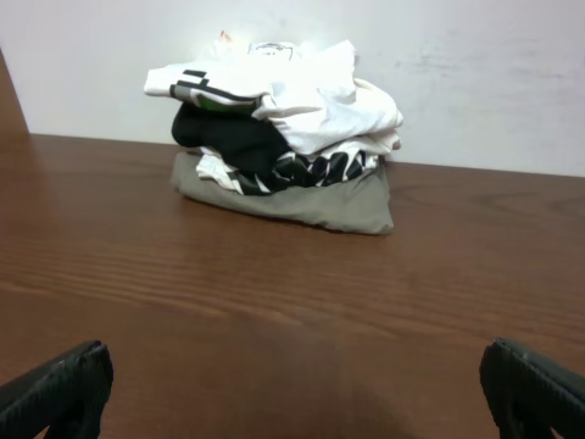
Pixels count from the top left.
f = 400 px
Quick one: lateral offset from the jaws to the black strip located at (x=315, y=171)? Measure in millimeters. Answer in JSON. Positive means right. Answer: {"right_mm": 17}
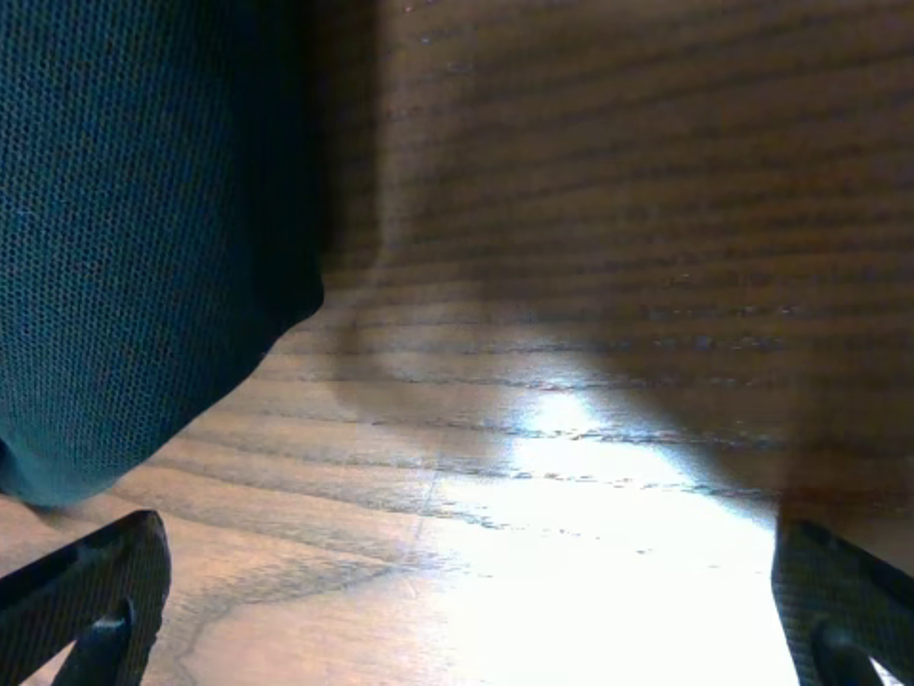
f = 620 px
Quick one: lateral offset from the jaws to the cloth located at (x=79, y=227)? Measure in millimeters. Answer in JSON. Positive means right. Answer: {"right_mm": -51}
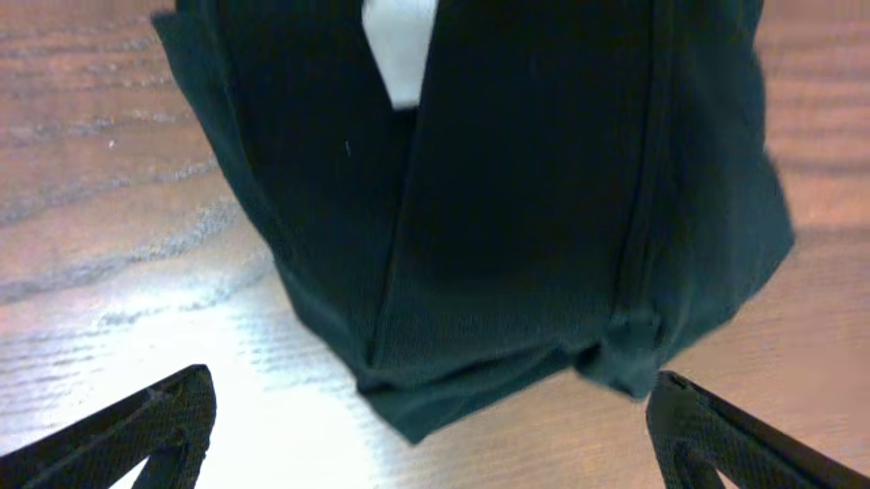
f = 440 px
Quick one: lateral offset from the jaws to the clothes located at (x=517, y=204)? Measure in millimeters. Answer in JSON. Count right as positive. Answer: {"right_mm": 23}
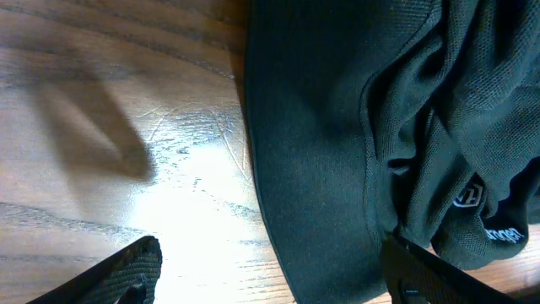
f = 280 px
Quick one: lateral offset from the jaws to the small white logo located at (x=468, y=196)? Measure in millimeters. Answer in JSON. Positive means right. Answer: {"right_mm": 97}
